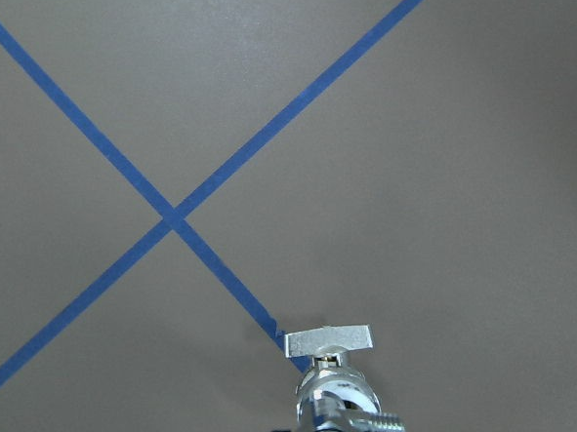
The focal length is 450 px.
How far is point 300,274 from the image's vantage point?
0.302 meters

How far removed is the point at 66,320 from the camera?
0.993ft

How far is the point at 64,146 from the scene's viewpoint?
1.047ft

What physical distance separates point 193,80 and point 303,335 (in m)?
0.195

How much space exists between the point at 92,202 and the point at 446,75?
10.38 inches

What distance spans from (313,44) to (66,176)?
19.9cm

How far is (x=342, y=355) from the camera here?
0.245 meters

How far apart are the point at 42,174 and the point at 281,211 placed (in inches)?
6.73

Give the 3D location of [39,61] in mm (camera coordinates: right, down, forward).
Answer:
(-183, -113, 329)

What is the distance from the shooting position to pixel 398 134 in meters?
0.312

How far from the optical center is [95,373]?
298 millimetres

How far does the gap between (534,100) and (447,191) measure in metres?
0.090

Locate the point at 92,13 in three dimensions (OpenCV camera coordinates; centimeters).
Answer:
(-14.6, -15.1, 33.3)

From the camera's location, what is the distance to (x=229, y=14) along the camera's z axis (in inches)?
12.94

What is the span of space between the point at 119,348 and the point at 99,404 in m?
0.037

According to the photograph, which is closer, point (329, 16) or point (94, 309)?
point (94, 309)

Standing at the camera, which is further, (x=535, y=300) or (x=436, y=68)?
(x=436, y=68)

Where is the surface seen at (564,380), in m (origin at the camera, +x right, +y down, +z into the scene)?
(0.176, 0.105, 0.287)

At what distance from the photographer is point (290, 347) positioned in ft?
0.813

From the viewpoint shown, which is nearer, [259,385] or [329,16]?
[259,385]

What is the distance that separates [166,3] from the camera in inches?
13.05
